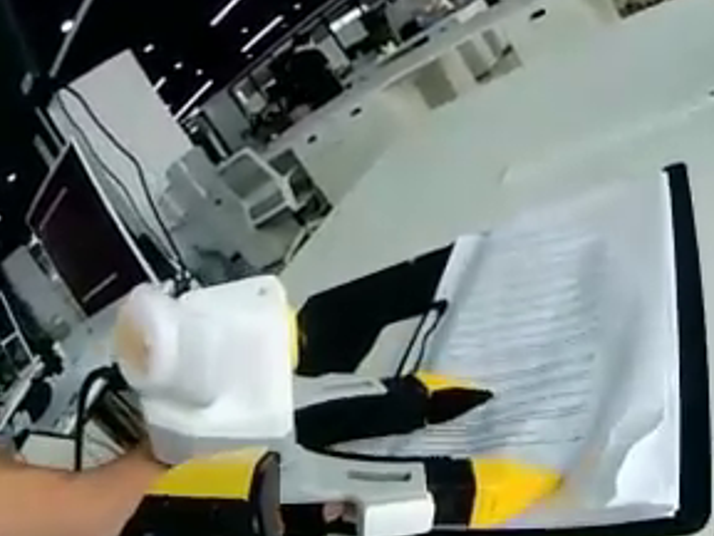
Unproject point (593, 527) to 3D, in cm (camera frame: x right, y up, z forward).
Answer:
(10.0, -12.1, 20.0)

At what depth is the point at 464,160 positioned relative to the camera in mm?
752

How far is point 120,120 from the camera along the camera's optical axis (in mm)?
4300

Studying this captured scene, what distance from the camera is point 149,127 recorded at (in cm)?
442.8

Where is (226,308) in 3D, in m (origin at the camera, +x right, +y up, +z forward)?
(-0.053, -0.016, 0.206)

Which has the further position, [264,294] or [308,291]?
[308,291]

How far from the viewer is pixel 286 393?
20.1cm

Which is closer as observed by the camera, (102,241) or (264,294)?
(264,294)

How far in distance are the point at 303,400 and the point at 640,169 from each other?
353 millimetres

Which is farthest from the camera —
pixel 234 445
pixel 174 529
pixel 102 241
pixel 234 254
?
pixel 234 254

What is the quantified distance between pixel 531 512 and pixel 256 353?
0.485 feet

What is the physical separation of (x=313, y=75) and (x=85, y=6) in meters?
2.35

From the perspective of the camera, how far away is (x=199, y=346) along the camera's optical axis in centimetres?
18.6

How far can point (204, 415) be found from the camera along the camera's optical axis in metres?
0.19

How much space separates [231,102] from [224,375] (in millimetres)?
5556

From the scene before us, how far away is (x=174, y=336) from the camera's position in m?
0.18

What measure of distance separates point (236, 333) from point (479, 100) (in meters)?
0.94

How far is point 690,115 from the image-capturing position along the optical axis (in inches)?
16.65

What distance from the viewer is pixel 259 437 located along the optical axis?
19.7cm

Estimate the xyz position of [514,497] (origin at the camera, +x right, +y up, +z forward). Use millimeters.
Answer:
(65, -103, 210)

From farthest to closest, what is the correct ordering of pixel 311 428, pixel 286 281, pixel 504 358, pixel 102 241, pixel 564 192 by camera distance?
pixel 286 281 → pixel 102 241 → pixel 564 192 → pixel 504 358 → pixel 311 428

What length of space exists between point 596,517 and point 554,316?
0.15 m

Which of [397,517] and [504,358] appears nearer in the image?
[397,517]
